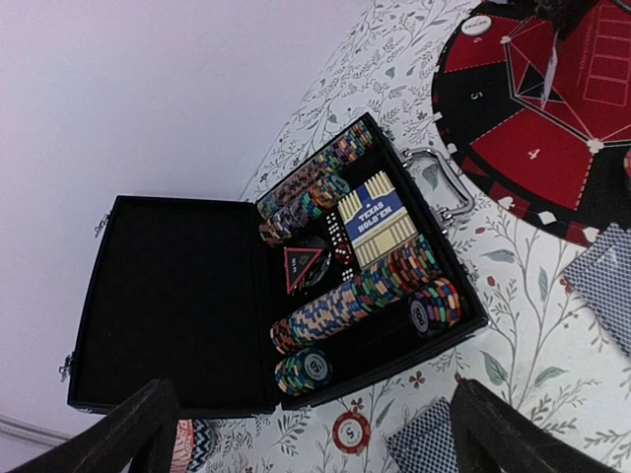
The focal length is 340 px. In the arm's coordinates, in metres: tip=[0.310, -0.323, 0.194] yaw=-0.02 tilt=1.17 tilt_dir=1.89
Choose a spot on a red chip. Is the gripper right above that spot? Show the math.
Red chip: pixel (351, 428)
Spot straight below the gripper: (467, 410)
Offset right in the image ≈ -0.107 m
Offset up in the image ≈ -0.003 m
Image right, in the arm's axes = (cos(yaw), sin(yaw)) = (cos(-0.02), sin(-0.02)) = (1.000, -0.020)
Image up, in the arm's axes = (-sin(yaw), cos(yaw)) = (0.020, 1.000)
Move = offset right × image right + offset up × image up = -0.107 × (1.000, -0.020) + (-0.003) × (0.020, 1.000) = (-0.107, -0.001) m
Goal = tip + move = (0.310, -0.323) + (-0.107, -0.001) = (0.203, -0.324) m
Length of the move = √((-0.107)² + (-0.001)²) = 0.107 m
Lined up (within 0.02 m)? 0.107 ≥ 0.02, so no
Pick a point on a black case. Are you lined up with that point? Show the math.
Black case: pixel (187, 295)
Spot straight below the gripper: (467, 410)
Offset right in the image ≈ -0.257 m
Offset up in the image ≈ 0.137 m
Image right, in the arm's axes = (cos(yaw), sin(yaw)) = (cos(-0.02), sin(-0.02)) = (1.000, -0.020)
Image up, in the arm's axes = (-sin(yaw), cos(yaw)) = (0.020, 1.000)
Move = offset right × image right + offset up × image up = -0.257 × (1.000, -0.020) + 0.137 × (0.020, 1.000) = (-0.254, 0.142) m
Goal = tip + move = (0.310, -0.323) + (-0.254, 0.142) = (0.056, -0.181) m
Length of the move = √((-0.254)² + 0.142²) = 0.291 m
Lined up (within 0.02 m)? 0.291 ≥ 0.02, so no
